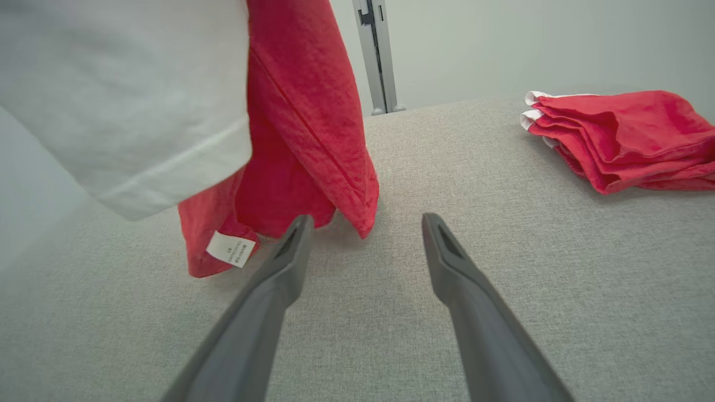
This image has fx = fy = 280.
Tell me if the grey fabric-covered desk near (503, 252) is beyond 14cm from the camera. yes
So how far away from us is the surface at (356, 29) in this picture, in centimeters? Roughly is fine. 74
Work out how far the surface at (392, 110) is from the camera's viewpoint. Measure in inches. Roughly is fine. 34
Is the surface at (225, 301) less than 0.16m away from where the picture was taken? no
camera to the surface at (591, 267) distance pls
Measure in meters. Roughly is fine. 0.21
